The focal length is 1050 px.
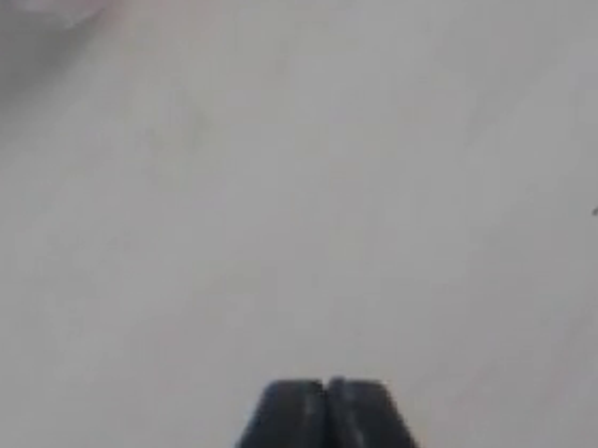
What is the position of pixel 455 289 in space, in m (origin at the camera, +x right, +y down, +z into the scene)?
(0.047, 0.019, 0.313)

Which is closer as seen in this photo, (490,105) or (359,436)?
(359,436)

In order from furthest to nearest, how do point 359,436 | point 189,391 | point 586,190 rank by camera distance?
1. point 189,391
2. point 586,190
3. point 359,436

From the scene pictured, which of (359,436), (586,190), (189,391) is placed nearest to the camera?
(359,436)

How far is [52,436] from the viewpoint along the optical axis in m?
0.346

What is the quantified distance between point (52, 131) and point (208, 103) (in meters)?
0.054

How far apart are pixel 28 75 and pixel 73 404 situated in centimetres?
10.9

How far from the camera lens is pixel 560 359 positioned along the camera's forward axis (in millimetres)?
305

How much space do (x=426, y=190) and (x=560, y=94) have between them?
0.159 feet

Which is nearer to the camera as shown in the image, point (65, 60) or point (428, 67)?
point (428, 67)

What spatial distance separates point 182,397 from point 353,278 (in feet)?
0.219

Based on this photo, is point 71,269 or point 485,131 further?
point 71,269

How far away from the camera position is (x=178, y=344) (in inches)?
13.19

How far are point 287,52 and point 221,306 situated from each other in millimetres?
82

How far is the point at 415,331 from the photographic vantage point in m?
0.316

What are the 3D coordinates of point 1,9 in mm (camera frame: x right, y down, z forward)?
(-99, -72, 351)

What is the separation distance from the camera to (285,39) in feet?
1.071

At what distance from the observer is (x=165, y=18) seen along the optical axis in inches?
13.24

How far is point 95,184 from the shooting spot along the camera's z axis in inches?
13.49

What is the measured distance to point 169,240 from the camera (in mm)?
336

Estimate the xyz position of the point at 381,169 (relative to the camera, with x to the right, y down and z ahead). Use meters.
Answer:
(0.025, -0.017, 0.319)

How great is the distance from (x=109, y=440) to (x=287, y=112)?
119 mm

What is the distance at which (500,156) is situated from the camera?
1.016 feet
